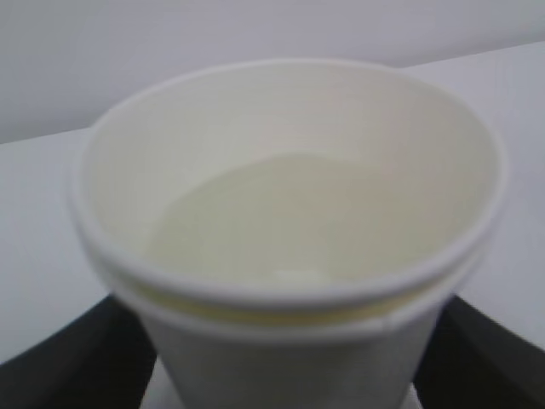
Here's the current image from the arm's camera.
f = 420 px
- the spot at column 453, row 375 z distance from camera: 8.8 centimeters.
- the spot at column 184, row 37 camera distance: 29.2 centimeters.
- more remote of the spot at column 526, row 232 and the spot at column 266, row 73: The spot at column 526, row 232.
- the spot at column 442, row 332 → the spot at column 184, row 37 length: 26.1 centimeters.
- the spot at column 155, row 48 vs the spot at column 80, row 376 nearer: The spot at column 80, row 376.
